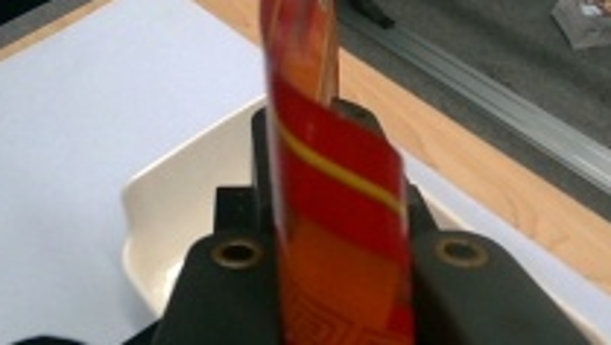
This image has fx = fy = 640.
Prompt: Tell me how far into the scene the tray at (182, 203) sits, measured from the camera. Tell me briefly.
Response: That's 38.4 cm.

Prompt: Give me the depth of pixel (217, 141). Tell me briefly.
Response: I'd say 37.7 cm.

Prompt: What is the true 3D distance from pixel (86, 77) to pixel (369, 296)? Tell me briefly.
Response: That's roughly 51.2 cm.

